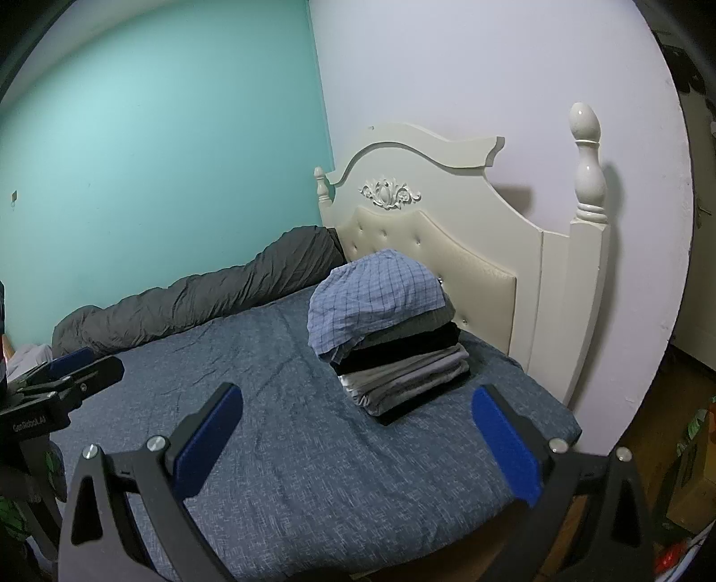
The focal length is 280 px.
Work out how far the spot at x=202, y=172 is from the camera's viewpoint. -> The camera is 103.7 cm from the spot at x=202, y=172.
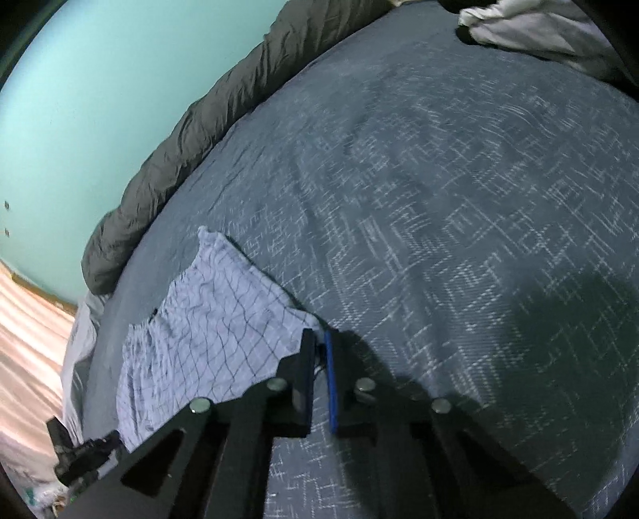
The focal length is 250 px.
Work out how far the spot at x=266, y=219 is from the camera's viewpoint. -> The camera is 20.5 cm from the spot at x=266, y=219.
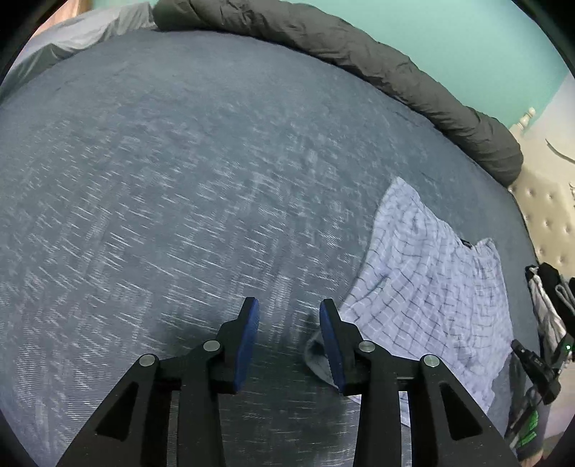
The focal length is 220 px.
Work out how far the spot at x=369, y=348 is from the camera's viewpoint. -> The camera is 7.5 cm from the spot at x=369, y=348.
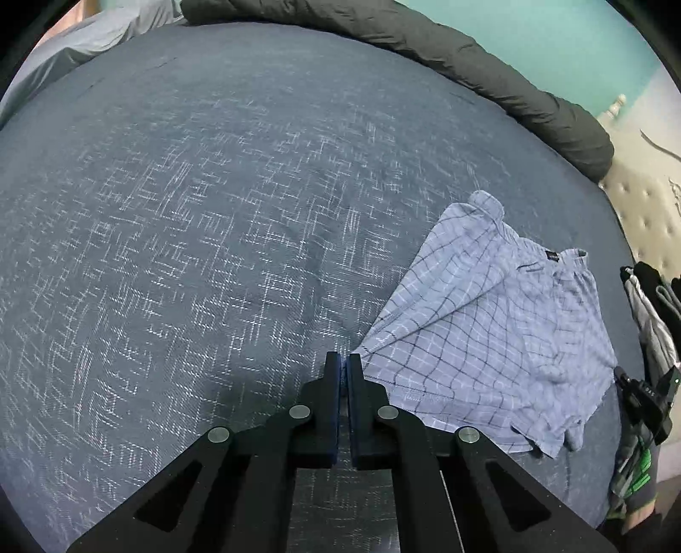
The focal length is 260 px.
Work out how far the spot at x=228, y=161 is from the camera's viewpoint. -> The camera is 16.1 cm from the spot at x=228, y=161.
